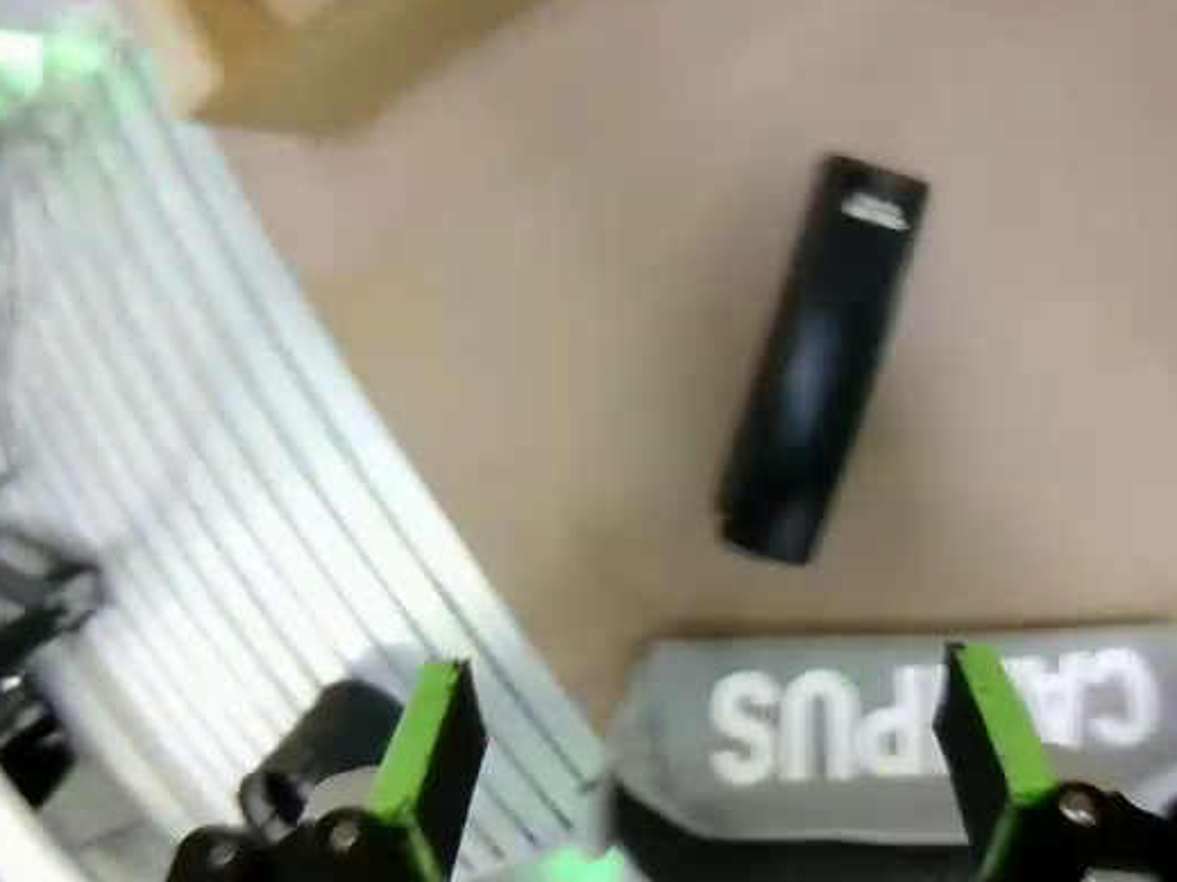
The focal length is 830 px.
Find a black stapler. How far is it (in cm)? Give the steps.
Position in the image: (824, 357)
Edges: (757, 556), (880, 169)
Span in pixels = √((880 - 757)² + (556 - 169)²) = 406 px
Real span ≈ 11.0 cm
Depth = focal length × real span / span in pixels = 830 × 11.0 / 406 = 22.5 cm
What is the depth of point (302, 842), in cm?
9.8
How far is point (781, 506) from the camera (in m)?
0.216
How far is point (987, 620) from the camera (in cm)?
27.1
